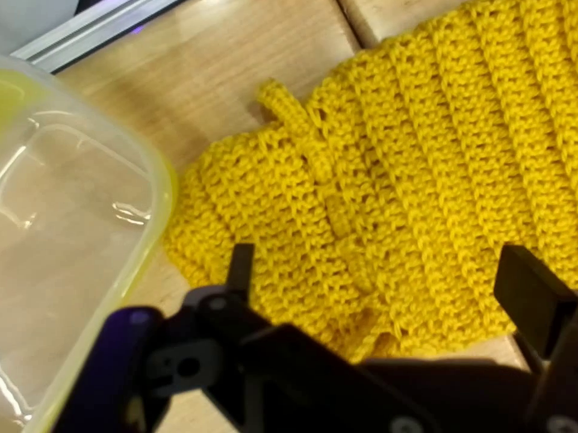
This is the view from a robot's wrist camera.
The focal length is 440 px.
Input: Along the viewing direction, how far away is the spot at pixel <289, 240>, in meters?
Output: 0.225 meters.
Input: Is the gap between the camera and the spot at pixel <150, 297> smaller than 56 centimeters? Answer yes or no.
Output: Yes.
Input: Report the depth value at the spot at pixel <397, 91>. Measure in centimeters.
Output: 22.3 centimeters.
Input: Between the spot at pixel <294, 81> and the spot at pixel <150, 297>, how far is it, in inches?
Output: 5.8 inches.
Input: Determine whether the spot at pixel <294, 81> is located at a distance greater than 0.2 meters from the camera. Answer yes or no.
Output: Yes.
